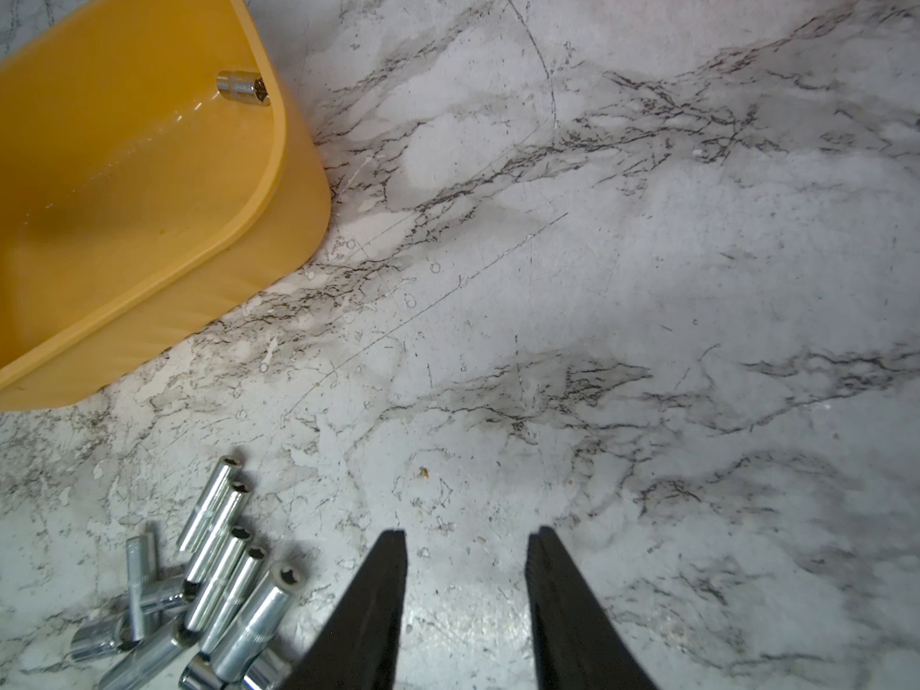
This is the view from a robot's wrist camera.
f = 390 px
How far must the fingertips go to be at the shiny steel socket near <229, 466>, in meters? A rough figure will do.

approximately 0.17 m

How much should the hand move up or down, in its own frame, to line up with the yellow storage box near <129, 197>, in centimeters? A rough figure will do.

up 5 cm

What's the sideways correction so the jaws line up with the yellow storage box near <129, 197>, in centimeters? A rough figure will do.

left 23 cm

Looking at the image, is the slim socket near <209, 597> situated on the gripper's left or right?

left

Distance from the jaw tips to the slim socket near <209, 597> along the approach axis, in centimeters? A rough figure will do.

approximately 6 cm

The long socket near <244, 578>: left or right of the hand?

left

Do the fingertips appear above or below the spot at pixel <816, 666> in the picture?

above

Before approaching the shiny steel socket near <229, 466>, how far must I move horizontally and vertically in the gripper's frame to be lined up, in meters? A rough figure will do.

left 0.13 m, down 0.06 m

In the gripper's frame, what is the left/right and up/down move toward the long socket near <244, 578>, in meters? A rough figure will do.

left 0.11 m, down 0.10 m

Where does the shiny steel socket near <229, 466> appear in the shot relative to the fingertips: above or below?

above

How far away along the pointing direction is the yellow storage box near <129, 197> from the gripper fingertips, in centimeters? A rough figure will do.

approximately 20 cm

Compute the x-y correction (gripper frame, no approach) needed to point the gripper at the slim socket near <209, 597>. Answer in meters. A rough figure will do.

left 0.13 m, down 0.11 m

